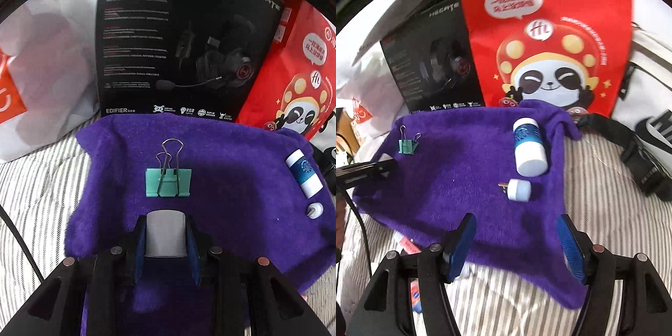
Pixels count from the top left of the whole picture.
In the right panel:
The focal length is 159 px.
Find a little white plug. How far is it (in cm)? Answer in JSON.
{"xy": [519, 190], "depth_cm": 16.5}
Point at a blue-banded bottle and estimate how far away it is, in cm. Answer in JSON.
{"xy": [529, 150], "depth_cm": 17.6}
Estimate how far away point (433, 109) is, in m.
0.299
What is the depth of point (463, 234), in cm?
8.7
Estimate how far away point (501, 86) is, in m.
0.223
